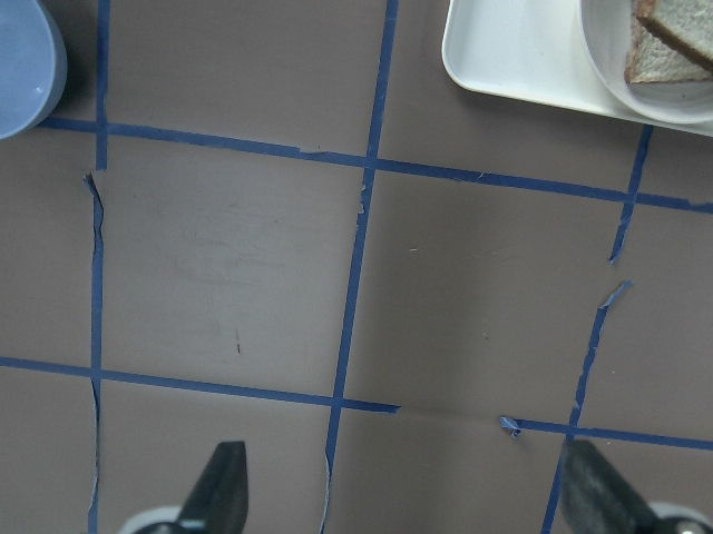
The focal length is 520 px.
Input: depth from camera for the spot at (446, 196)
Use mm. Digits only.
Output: 472
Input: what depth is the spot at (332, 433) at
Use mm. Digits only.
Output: 528
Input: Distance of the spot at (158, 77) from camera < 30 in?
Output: Yep.
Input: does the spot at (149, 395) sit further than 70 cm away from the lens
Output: Nope.
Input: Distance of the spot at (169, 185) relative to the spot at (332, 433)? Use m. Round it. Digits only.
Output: 0.29
